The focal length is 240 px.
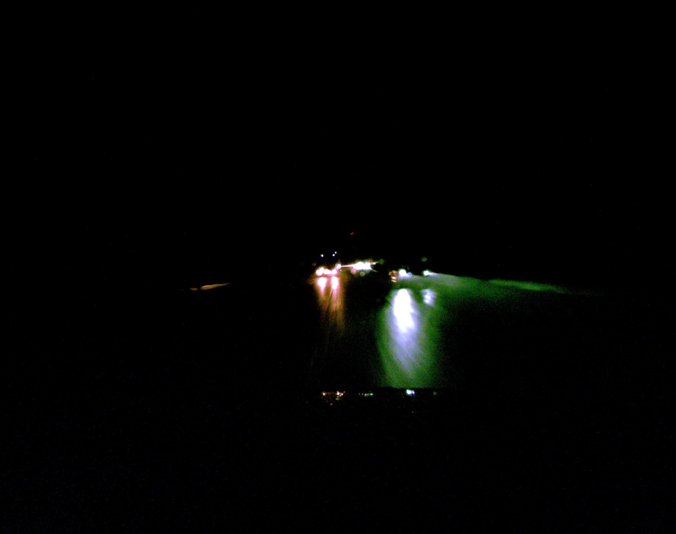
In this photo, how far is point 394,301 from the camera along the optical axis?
10880mm

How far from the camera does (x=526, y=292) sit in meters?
10.5

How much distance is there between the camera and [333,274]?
37696mm

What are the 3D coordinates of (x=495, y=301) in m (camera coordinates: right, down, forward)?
(6.78, 1.37, 10.34)

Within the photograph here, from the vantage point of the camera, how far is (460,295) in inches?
493

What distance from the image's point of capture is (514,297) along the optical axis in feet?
36.2

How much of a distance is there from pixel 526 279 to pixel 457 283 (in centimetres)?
587

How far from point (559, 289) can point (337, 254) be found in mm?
33728

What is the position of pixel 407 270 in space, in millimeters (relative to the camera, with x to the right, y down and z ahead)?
(5799, 94, 20161)

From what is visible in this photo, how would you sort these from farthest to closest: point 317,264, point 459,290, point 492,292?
point 317,264 > point 459,290 > point 492,292

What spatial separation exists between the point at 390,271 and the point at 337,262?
18308 mm

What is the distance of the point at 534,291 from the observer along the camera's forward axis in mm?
10126

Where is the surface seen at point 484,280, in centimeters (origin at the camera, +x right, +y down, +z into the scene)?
(839, 61, 1373)

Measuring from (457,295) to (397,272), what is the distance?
774 cm

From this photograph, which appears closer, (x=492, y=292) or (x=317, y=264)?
(x=492, y=292)

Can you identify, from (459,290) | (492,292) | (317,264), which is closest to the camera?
(492,292)

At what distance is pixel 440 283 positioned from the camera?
19.6m

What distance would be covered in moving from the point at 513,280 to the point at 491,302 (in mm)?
2558

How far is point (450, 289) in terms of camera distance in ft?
51.0

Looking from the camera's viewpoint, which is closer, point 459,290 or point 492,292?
point 492,292

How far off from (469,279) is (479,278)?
1.18m

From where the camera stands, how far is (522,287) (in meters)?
10.7
